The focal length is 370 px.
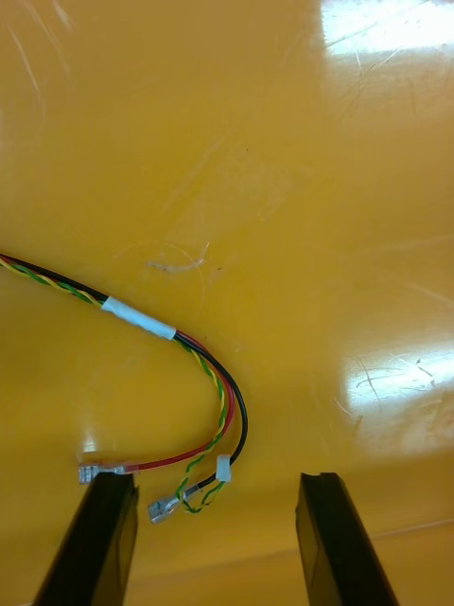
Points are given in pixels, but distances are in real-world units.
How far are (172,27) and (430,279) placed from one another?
0.110m

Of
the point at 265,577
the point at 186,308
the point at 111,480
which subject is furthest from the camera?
the point at 265,577

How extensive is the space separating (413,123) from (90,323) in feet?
0.380

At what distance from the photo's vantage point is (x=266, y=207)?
11.3 centimetres

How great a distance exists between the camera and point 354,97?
0.344ft

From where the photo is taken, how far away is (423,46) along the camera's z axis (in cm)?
10.2

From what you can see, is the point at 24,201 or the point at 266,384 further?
the point at 266,384

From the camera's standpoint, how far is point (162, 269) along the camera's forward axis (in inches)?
4.60

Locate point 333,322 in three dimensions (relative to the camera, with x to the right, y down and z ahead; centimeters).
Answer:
(3.9, 0.7, 12.8)

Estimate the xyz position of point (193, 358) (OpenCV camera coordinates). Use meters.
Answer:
(-0.009, 0.019, 0.128)

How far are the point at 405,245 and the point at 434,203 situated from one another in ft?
0.051

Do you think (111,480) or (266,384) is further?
(266,384)

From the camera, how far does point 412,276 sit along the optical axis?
12.5 centimetres

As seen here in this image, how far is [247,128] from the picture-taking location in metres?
0.105

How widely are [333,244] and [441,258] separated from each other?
0.038 m

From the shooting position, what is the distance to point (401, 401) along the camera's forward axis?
0.142 metres

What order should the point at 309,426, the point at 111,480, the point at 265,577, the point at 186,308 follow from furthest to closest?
1. the point at 265,577
2. the point at 309,426
3. the point at 186,308
4. the point at 111,480

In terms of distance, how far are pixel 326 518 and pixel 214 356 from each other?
5.9 cm

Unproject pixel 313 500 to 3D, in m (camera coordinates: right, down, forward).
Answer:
(0.024, 0.051, 0.095)

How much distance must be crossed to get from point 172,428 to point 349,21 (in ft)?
0.451

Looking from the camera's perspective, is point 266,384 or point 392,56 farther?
point 266,384

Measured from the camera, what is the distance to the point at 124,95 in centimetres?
10.0

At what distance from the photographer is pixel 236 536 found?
15.9 centimetres
